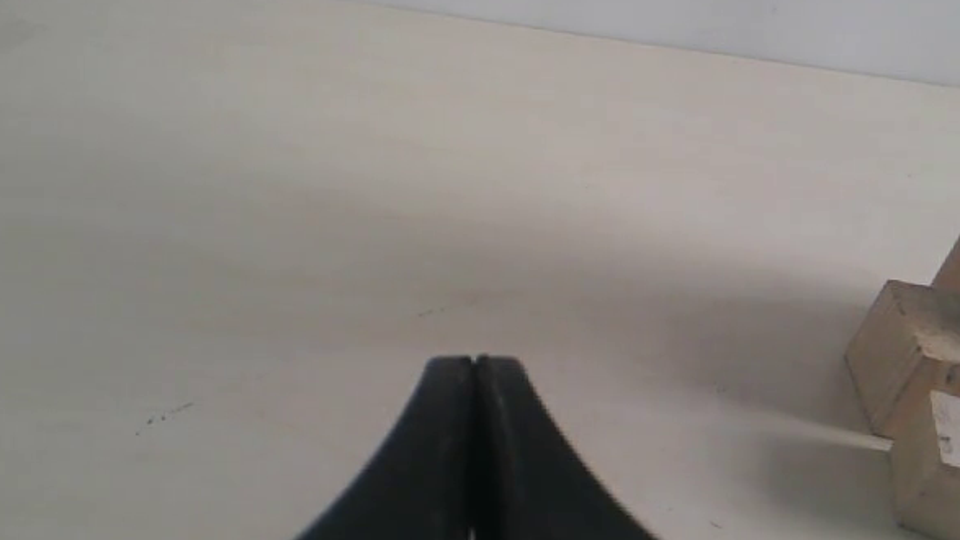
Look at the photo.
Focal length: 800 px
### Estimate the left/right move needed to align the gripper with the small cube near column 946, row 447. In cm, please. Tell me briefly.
17.3 cm to the right.

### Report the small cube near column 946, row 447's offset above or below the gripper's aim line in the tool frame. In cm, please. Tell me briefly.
Roughly 11.8 cm down.

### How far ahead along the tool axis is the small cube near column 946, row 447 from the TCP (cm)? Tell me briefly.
Looks like 14.9 cm.

